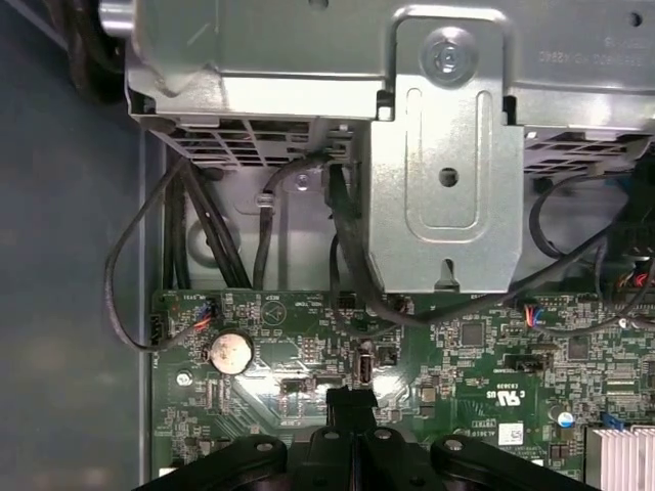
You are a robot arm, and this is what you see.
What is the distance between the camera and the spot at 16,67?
0.109 m.
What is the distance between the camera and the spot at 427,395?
0.208 m.
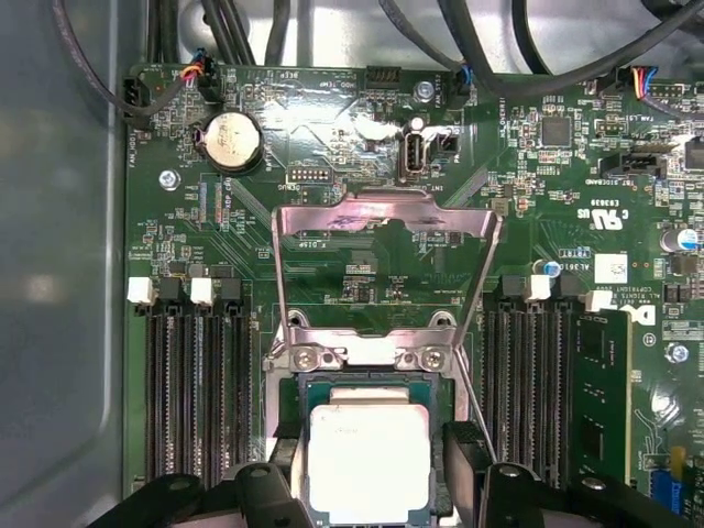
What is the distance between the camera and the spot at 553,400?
0.164 m.
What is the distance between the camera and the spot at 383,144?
0.165 m.
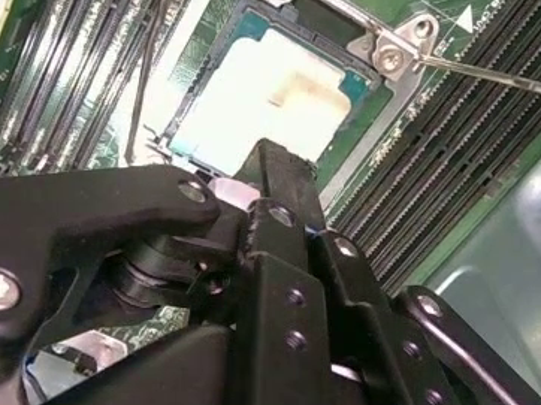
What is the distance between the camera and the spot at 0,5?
0.178 m.
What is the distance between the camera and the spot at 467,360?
0.110 m.
